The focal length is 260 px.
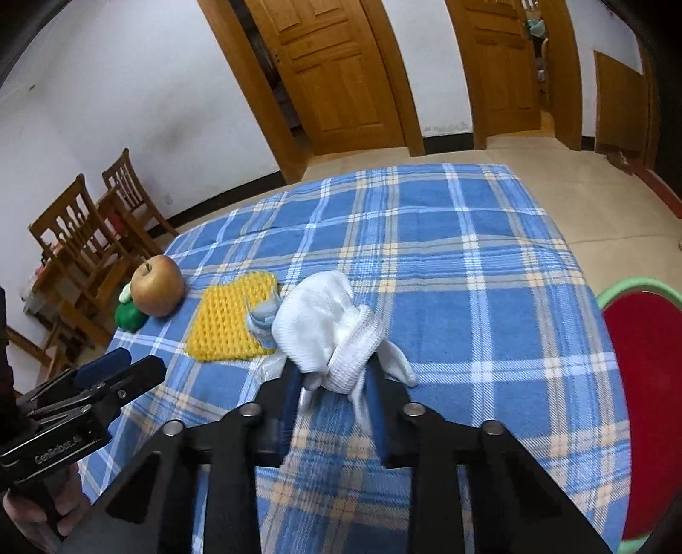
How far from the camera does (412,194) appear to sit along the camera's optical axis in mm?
249

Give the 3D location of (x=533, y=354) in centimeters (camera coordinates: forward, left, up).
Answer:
(12.1, -11.8, -3.7)

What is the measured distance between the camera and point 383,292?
7.35 inches

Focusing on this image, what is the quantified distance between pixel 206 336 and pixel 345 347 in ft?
0.462

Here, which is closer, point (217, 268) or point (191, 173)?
point (217, 268)

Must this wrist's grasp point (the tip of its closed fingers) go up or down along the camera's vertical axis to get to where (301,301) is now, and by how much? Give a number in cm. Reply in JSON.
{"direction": "up", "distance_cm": 3.2}

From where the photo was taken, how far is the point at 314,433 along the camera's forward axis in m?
0.137

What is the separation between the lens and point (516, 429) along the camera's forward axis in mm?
100

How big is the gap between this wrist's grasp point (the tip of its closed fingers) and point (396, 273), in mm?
94

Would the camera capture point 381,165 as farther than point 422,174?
Yes

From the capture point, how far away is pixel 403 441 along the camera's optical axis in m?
0.067

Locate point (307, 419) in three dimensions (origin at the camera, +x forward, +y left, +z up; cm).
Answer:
(14.4, 1.7, -7.6)

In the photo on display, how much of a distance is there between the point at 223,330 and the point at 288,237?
121 mm

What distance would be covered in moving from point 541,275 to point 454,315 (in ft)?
0.258

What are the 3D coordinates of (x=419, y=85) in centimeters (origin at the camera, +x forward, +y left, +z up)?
(113.0, -49.2, 120.2)

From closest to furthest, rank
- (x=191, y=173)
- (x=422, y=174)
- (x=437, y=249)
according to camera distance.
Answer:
(x=437, y=249)
(x=422, y=174)
(x=191, y=173)

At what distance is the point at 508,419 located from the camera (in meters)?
0.105

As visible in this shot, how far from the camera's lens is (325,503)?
0.107 meters

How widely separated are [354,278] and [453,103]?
1.649m

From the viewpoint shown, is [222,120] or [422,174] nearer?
[422,174]

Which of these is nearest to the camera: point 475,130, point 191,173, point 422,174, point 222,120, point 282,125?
point 422,174

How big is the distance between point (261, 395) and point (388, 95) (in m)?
1.884

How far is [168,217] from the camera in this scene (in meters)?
2.069

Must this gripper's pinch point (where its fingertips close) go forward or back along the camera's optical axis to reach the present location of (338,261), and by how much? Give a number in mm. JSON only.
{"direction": "forward", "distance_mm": 93}

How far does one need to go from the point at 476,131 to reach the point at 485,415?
5.933 feet

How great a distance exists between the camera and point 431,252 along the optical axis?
0.196 metres

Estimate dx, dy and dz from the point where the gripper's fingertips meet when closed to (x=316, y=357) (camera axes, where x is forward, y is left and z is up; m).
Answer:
(-0.022, 0.009, 0.009)
